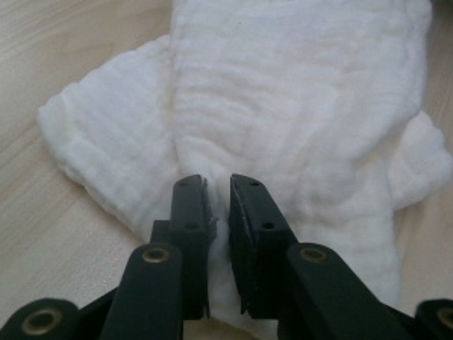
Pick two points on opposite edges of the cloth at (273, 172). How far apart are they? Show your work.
Actual size ≈ 13.1 cm
Endpoints: (65, 172), (450, 172)
Apparent size = 450 − 65 = 385 px
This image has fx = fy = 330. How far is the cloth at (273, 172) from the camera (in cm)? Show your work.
Distance from the camera = focal length × actual size ÷ apparent size = 330 × 13.1 ÷ 385 = 11.2 cm
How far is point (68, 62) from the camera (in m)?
0.152
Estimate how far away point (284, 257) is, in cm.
7.1
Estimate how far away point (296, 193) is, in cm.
9.8
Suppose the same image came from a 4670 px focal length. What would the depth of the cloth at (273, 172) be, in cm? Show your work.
Distance from the camera = focal length × actual size ÷ apparent size = 4670 × 13.1 ÷ 385 = 158.9 cm
